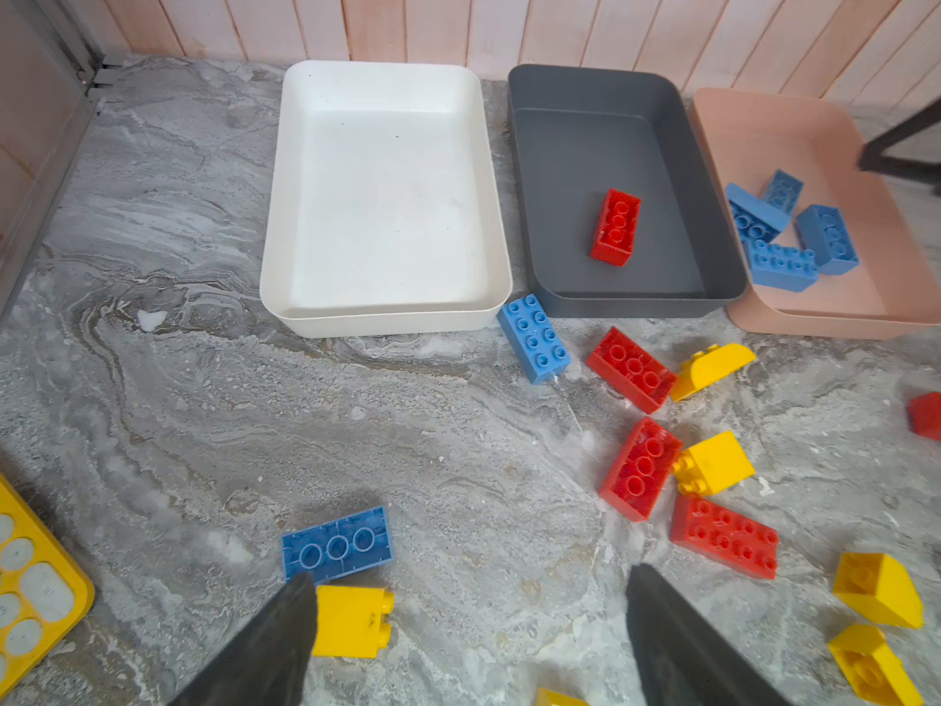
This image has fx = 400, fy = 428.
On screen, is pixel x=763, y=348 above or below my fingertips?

Pixel x=763, y=348 appears above the fingertips in the photo.

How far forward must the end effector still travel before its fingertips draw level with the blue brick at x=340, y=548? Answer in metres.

0.111 m or so.

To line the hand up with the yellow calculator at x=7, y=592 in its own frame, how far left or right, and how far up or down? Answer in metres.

Go 0.267 m to the left and 0.124 m down.

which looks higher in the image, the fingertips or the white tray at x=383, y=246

In the image, the white tray at x=383, y=246 appears higher than the fingertips.

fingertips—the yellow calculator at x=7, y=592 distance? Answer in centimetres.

About 30.8 cm straight-line.

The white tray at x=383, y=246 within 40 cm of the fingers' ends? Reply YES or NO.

YES.

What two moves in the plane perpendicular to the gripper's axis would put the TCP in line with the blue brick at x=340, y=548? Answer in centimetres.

The sideways and vertical offset from the gripper's axis to the blue brick at x=340, y=548 is 7.9 cm to the left and 11.6 cm down.

